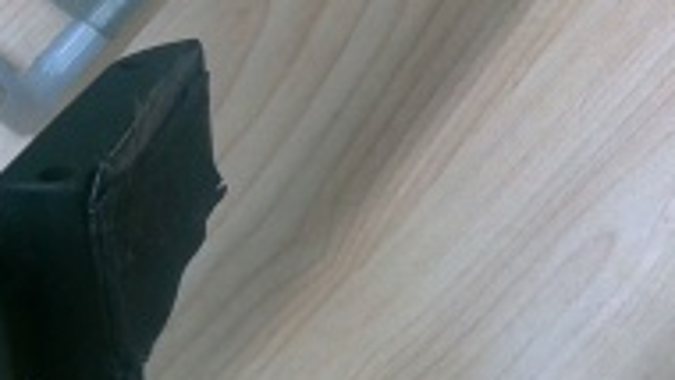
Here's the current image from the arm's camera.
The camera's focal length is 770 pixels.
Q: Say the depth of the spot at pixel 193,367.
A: Maybe 21.9 cm.
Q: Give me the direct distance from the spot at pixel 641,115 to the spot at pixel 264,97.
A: Approximately 10.9 cm.
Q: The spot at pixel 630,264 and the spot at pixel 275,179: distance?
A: 10.3 cm
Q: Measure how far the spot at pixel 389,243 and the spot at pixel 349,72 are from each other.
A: Straight line: 5.0 cm.
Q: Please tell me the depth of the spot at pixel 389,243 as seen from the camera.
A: I'd estimate 21.8 cm.
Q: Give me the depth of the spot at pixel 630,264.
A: Roughly 21.4 cm from the viewpoint.
